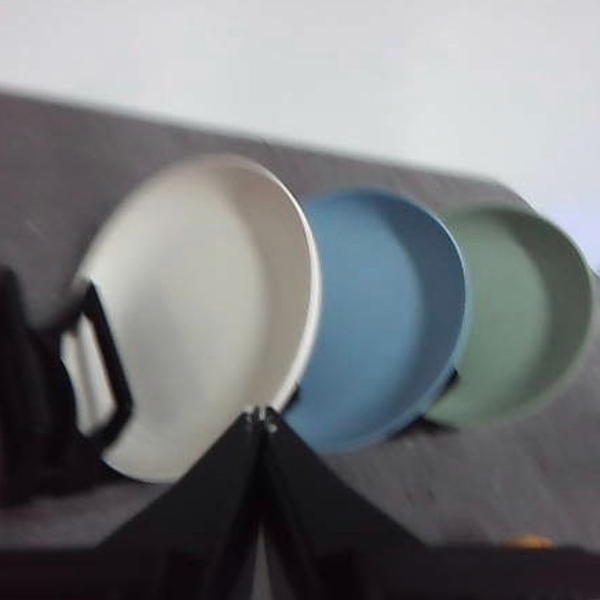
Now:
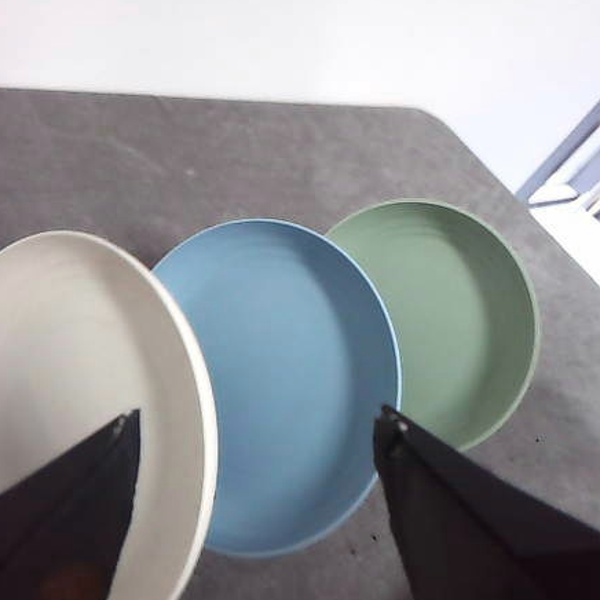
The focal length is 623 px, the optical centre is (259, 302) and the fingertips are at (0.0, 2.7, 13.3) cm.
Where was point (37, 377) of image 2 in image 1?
[173, 279]
